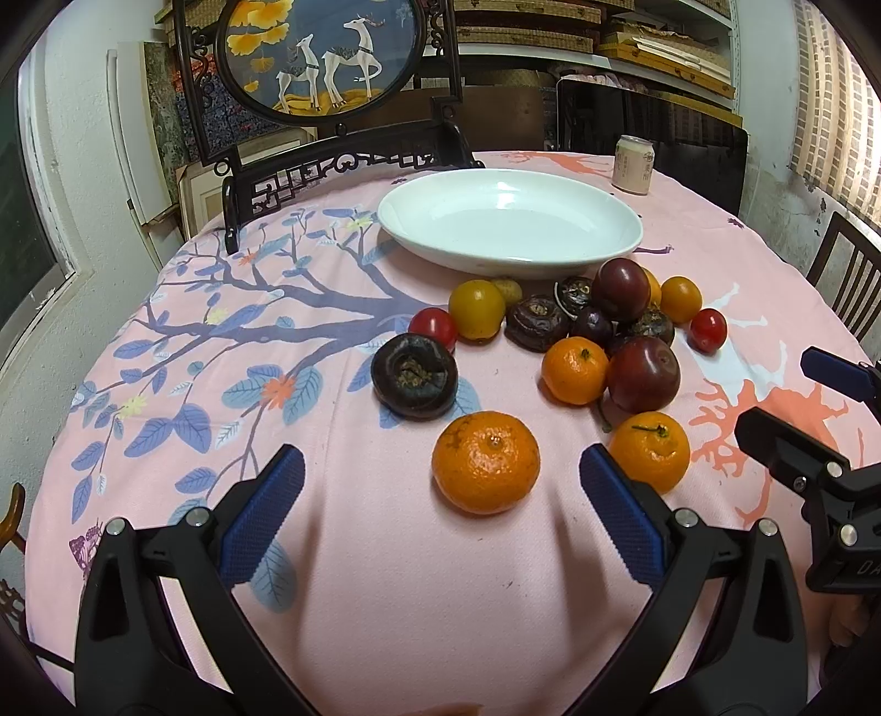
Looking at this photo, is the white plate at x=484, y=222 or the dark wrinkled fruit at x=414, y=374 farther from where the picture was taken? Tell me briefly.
The white plate is farther.

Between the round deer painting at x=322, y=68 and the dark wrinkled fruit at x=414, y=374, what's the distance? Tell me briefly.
roughly 45.3 centimeters

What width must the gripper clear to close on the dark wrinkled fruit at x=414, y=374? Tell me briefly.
Close to 4.5 centimeters.

